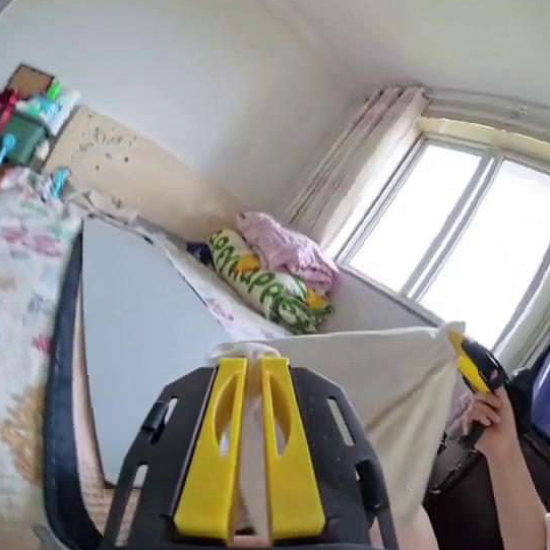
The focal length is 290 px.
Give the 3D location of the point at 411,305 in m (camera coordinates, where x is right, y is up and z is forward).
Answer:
(1.022, -0.185, 2.021)

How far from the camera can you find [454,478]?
2.486 feet

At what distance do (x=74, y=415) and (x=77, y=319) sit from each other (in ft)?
0.931

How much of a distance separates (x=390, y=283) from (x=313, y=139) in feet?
6.393

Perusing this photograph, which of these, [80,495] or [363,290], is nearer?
[80,495]

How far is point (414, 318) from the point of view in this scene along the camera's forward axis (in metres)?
1.918

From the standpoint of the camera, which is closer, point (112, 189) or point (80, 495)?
point (80, 495)

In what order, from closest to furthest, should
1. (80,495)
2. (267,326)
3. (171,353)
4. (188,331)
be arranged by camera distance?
(80,495)
(171,353)
(188,331)
(267,326)

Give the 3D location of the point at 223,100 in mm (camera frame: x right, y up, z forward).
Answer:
(-473, 1797, 2663)

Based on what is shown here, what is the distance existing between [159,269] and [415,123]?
3.072m

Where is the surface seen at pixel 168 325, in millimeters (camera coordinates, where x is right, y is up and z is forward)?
(-305, -136, 773)

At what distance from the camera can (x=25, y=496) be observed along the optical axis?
15.8cm

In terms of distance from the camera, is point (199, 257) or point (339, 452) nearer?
point (339, 452)

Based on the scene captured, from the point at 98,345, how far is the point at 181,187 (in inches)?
99.10

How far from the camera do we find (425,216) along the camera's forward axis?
2556mm

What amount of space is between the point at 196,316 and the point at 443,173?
2.816 m

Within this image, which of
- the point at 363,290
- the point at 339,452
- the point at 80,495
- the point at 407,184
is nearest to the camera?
the point at 339,452

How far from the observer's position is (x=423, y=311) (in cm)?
196.6

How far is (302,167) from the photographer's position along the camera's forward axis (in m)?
3.394

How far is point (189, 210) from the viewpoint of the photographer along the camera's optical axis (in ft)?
9.295

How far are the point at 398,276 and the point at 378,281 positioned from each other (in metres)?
0.185

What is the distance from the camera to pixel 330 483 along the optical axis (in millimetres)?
59

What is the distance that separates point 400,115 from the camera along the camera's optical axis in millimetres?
2679
